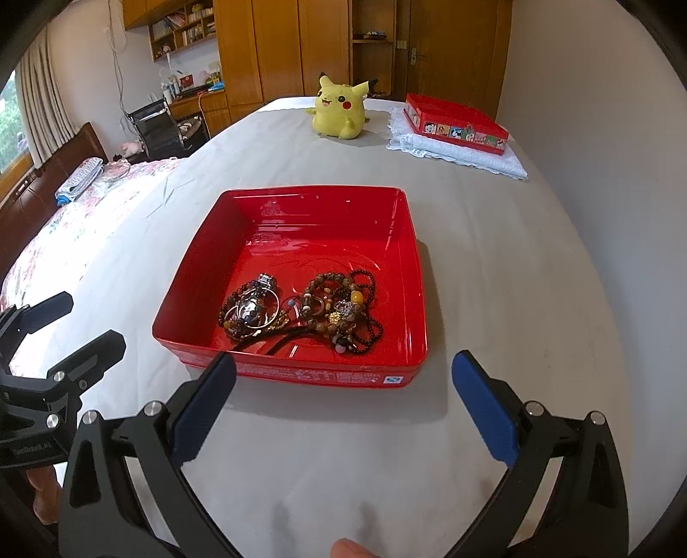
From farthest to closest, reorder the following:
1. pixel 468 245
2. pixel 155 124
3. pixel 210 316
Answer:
pixel 155 124 → pixel 468 245 → pixel 210 316

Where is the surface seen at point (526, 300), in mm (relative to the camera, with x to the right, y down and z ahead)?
(241, 25, 288)

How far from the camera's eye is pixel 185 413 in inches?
2.53

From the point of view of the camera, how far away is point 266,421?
21.2cm

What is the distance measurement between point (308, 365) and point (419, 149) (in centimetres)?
53.1

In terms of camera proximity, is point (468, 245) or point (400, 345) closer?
point (400, 345)

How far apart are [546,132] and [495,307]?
1631mm

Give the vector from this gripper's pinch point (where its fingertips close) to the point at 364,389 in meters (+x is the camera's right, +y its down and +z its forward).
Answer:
(0.018, 0.065, 0.103)

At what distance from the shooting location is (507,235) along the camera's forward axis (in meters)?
0.366

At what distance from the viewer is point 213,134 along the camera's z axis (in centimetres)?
204.0

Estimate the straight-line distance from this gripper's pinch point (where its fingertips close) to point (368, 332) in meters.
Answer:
0.144

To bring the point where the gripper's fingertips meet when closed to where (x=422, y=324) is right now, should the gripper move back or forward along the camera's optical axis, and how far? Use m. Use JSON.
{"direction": "forward", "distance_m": 0.077}

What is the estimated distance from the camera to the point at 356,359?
0.829ft

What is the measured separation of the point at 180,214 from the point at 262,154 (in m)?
0.237

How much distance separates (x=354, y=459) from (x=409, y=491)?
5.9cm

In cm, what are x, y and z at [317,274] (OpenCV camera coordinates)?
(-3.3, -0.8, 31.8)

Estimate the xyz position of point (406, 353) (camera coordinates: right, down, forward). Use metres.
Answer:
(0.063, 0.073, 0.253)

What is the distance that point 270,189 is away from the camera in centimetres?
32.6

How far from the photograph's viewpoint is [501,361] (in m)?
0.241

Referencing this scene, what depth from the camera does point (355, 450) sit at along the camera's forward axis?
7.74 inches

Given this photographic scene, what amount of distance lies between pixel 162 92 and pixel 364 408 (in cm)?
340.4

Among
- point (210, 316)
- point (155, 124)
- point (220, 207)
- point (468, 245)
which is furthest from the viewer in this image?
point (155, 124)

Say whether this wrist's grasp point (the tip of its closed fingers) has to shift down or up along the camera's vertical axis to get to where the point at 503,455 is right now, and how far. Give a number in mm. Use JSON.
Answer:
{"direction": "down", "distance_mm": 19}

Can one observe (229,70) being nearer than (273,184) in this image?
No

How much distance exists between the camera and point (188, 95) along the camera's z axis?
181.3 cm

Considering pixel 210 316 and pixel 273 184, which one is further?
pixel 273 184

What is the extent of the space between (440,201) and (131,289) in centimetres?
52.2
